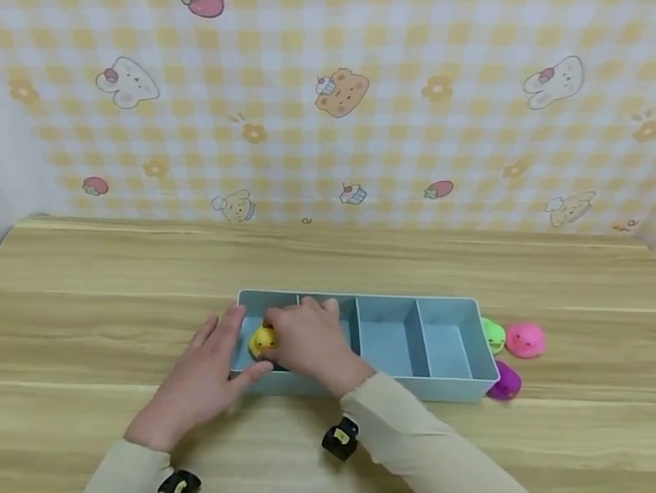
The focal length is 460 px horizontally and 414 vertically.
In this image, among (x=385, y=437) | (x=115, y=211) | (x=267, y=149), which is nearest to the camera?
(x=385, y=437)

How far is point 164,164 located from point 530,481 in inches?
23.73

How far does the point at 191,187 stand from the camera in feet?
2.173

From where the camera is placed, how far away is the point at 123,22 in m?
0.475

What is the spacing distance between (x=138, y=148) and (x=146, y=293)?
220 mm

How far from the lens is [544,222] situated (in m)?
0.747

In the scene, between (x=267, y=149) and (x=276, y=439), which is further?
(x=267, y=149)

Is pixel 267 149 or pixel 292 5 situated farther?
pixel 267 149

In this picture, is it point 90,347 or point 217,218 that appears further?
point 217,218

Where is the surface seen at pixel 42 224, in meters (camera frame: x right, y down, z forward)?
(-0.447, -0.039, 0.679)

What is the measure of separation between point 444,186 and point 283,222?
0.247 m

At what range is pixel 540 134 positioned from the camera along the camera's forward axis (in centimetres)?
62.0

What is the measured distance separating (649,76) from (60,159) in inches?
29.75

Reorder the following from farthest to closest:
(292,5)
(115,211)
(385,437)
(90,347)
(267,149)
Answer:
1. (115,211)
2. (267,149)
3. (90,347)
4. (292,5)
5. (385,437)

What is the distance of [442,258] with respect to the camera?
0.702 metres

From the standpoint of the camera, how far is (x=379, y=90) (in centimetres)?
56.1

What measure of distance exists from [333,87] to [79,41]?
0.295 meters

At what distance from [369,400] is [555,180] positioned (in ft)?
1.578

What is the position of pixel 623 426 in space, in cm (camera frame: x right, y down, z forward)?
(32.7, 22.2, 54.4)

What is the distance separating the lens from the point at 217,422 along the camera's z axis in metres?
0.488

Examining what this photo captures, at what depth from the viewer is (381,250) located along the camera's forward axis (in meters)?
0.701

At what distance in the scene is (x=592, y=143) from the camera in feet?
2.088

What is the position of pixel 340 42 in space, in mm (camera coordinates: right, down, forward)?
(13, -252, 510)
